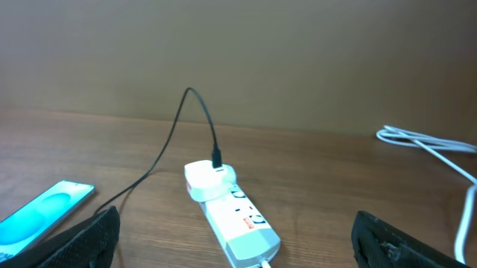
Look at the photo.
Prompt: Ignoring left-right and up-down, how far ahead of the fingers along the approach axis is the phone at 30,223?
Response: Close to 0.160 m.

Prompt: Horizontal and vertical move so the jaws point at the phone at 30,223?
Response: 0.267 m to the left and 0.164 m down.

